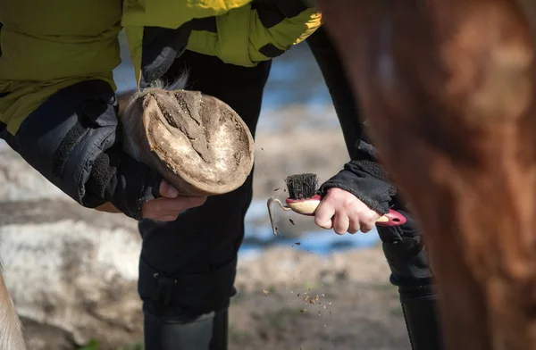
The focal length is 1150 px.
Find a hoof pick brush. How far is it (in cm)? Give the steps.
Pixel: (312, 200)
Opposite edges: (269, 198), (405, 220)
Apparent size = √((405 - 269)² + (220 - 198)²) = 138 px
Physical size ≈ 17.4 cm
Depth = focal length · physical size / apparent size = 1150 · 17.4 / 138 = 145.0 cm
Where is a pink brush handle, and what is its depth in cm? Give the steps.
Pixel: (381, 221)
Opposite edges: (286, 201), (406, 220)
Apparent size = √((406 - 286)² + (220 - 201)²) = 121 px
Physical size ≈ 15.4 cm
Depth = focal length · physical size / apparent size = 1150 · 15.4 / 121 = 146.4 cm
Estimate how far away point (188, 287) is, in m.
1.636
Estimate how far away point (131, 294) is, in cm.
203.5
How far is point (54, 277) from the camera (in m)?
1.992
